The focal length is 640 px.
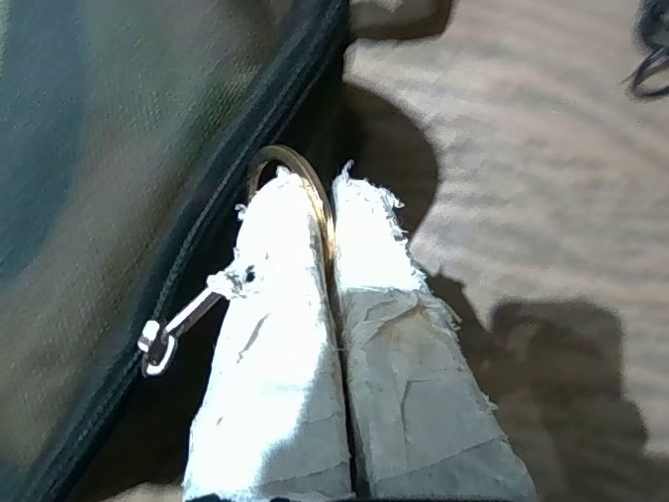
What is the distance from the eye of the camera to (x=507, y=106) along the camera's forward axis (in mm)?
303

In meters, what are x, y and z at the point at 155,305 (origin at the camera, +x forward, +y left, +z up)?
(0.136, 0.039, -0.012)

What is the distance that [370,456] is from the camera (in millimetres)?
74

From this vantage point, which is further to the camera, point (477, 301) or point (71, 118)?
point (477, 301)

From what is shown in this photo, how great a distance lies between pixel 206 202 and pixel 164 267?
1.7 cm

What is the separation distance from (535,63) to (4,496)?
0.910ft

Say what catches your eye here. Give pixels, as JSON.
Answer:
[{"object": "zipper ring", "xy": [291, 163]}]

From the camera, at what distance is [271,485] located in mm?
70

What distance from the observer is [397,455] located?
7.4 cm

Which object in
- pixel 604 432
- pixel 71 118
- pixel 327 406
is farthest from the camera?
pixel 604 432

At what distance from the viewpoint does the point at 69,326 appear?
137 millimetres

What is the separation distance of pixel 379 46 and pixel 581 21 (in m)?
0.09

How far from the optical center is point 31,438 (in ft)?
0.45

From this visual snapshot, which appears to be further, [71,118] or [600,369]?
[600,369]

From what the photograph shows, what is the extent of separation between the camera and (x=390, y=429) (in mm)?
77

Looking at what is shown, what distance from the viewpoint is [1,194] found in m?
0.14

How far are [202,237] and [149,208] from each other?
0.043ft

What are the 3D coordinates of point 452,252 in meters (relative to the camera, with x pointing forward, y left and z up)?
(0.299, -0.054, -0.001)
